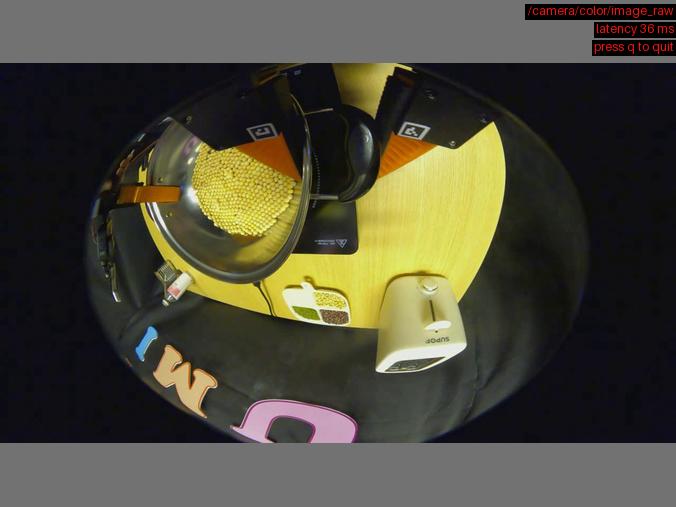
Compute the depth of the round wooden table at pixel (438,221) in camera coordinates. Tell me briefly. 213 millimeters.
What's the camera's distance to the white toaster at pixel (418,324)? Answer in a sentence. The white toaster at pixel (418,324) sits about 192 millimeters away.
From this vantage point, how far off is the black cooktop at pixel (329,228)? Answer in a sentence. Its depth is about 208 millimeters.
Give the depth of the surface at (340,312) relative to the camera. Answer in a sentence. The surface at (340,312) sits about 366 millimeters away.
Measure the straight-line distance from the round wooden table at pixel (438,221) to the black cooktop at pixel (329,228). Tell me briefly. Just about 158 millimeters.
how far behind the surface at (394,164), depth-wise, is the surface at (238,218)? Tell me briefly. Something like 89 millimeters.
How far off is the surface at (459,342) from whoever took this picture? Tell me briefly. Roughly 148 millimeters from the viewpoint.
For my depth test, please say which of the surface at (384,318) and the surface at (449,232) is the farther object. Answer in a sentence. The surface at (384,318), it's more distant.
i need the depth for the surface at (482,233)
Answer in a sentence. It's about 203 millimeters away.
